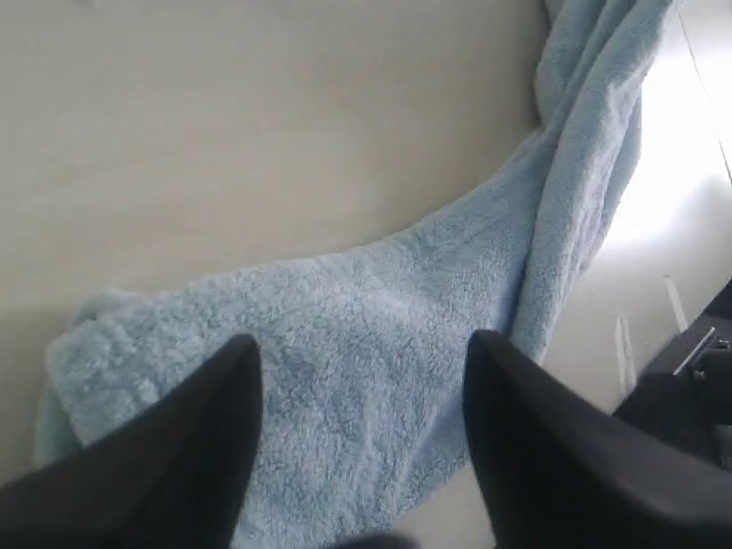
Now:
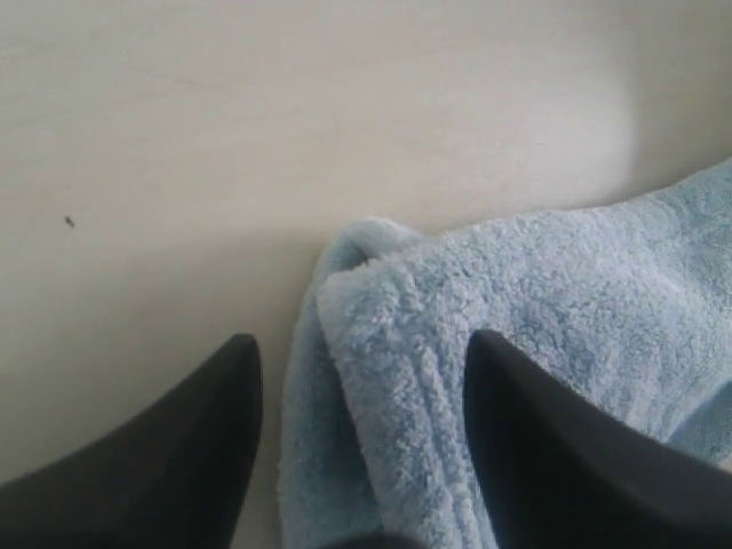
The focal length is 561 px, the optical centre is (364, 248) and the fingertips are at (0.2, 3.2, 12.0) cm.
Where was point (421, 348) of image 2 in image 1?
[138, 382]
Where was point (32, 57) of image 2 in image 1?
out of view
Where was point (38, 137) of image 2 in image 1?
out of view
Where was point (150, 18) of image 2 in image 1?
out of view
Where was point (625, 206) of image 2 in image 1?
[357, 249]
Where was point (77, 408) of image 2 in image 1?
out of view
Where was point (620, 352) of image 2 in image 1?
[340, 359]
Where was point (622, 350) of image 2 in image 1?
[342, 357]
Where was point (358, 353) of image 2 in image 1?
[78, 394]
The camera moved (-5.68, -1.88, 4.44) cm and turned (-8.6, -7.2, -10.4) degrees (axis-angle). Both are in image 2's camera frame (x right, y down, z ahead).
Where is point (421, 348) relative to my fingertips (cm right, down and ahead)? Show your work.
Match in image 1: (138, 382)
Lens distortion: small
With the camera's turn undone = (138, 382) rotated by (8.6, 7.2, 10.4) degrees = (208, 258)
Shift in x = 208 - 421 = -213 px
Pixels from centre = 208 - 364 = -156 px
Depth = (focal length * move right - pixels from centre * move ahead) / shift = (561 * (-5.68) - (-156) * 4.44) / (-213) = (-3186.48 - (-692.64)) / (-213) = -2493.84 / (-213) = 11.7 cm
Right of the camera = (x - centre x) * depth / focal length = (421 - 364) * 11.7 / 561 = 1.2 cm
Down from the camera = (y - centre y) * depth / focal length = (348 - 248) * 11.7 / 561 = 2.1 cm
Offset = (right, down, depth) - fingertips = (1.2, 2.1, 11.7) - (0.2, 3.2, 12.0) = (1.0, -1.1, -0.3) cm
Between the fingers? maybe
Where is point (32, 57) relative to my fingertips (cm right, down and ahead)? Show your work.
Match in image 1: out of view, so can't triangulate
Depth by eye ~ 10.8 cm
Right of the camera = (x - centre x) * depth / focal length = (32 - 364) * 10.8 / 561 = -6.4 cm
Down from the camera = (y - centre y) * depth / focal length = (57 - 248) * 10.8 / 561 = -3.7 cm
Offset = (right, down, depth) - fingertips = (-6.4, -3.7, 10.8) - (0.2, 3.2, 12.0) = (-6.6, -6.9, -1.2) cm
Between the fingers? no
